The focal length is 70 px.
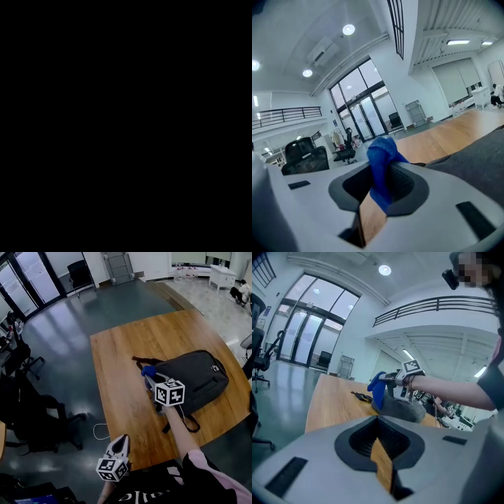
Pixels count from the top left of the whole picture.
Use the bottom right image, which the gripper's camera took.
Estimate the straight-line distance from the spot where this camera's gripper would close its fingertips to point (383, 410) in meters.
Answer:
0.299

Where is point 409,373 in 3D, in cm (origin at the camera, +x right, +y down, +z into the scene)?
(11.1, -1.6, 25.0)

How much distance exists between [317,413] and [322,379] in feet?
1.385

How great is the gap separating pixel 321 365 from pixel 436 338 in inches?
173.61

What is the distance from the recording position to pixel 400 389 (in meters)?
0.263

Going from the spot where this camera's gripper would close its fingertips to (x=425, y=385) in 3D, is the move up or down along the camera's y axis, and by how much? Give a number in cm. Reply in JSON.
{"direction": "up", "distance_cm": 3.0}

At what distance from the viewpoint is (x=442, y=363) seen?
3178 mm

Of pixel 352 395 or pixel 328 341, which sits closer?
pixel 352 395

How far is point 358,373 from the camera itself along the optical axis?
407.4 cm

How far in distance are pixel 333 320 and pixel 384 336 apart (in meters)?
2.662

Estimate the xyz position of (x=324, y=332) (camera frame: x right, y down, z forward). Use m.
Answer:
(-2.482, -2.186, 2.719)

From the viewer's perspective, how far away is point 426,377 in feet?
0.734

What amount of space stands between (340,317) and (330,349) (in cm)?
167.5

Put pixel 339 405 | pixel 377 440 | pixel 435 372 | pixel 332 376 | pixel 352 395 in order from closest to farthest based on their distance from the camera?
pixel 377 440
pixel 339 405
pixel 352 395
pixel 332 376
pixel 435 372

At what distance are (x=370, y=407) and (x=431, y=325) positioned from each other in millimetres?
2040

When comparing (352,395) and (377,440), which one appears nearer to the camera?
(377,440)

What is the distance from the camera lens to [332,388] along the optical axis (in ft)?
1.602

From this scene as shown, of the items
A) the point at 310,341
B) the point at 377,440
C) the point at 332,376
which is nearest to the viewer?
the point at 377,440

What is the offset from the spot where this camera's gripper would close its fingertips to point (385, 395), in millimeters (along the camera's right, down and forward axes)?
(36, 49, 307)

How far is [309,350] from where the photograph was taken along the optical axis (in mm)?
2541

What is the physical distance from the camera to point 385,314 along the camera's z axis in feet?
9.777

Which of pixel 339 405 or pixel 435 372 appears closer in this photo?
pixel 339 405

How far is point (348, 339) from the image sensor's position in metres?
3.227

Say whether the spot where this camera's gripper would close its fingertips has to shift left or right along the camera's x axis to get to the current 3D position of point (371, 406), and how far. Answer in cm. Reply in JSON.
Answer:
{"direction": "left", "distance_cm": 5.0}

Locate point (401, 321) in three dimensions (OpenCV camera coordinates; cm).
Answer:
(74.2, -178.9, 195.4)

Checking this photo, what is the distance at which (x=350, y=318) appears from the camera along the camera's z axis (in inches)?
114.62

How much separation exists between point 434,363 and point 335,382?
4734 mm
